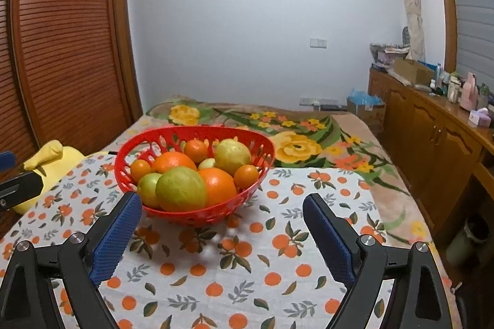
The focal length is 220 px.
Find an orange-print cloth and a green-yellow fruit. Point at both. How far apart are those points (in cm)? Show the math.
Orange-print cloth: at (248, 282), depth ≈ 22.0 cm
Green-yellow fruit: at (180, 188), depth ≈ 23.7 cm
Gap across the image ≈ 14.5 cm
Depth gap = 23.7 − 22.0 = 1.7 cm
Distance = √(gap across the image² + depth gap²) = √(14.5² + 1.7²) = 14.6 cm
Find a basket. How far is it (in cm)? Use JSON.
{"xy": [158, 141], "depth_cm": 40.6}
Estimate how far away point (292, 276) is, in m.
0.22
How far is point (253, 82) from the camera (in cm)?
216.9
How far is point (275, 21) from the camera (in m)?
1.83
